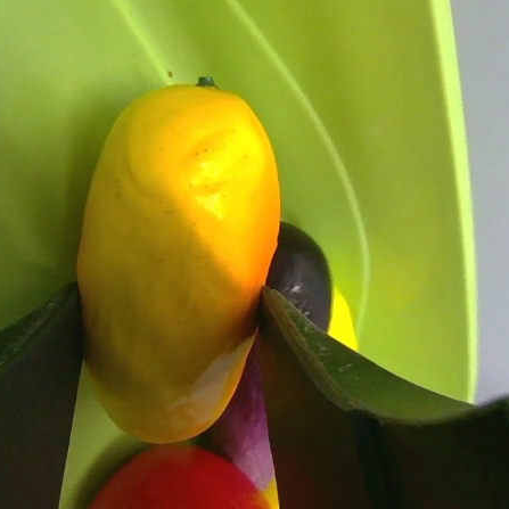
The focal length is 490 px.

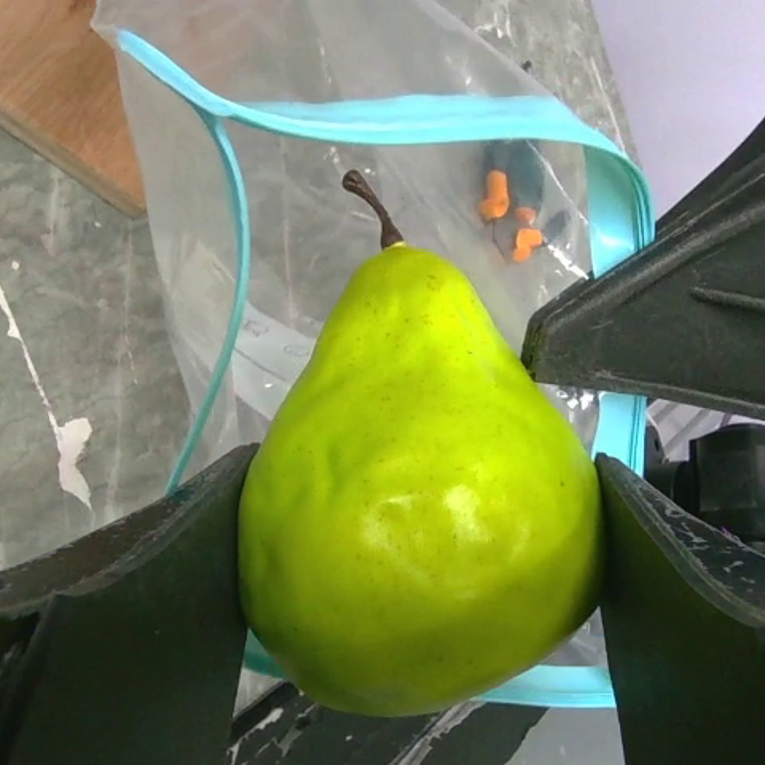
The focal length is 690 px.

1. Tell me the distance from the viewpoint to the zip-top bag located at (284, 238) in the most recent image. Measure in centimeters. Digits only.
34.0
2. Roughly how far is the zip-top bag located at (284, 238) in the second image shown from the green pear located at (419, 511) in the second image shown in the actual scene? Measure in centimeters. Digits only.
26.8
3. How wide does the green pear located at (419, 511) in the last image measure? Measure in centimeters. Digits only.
5.9
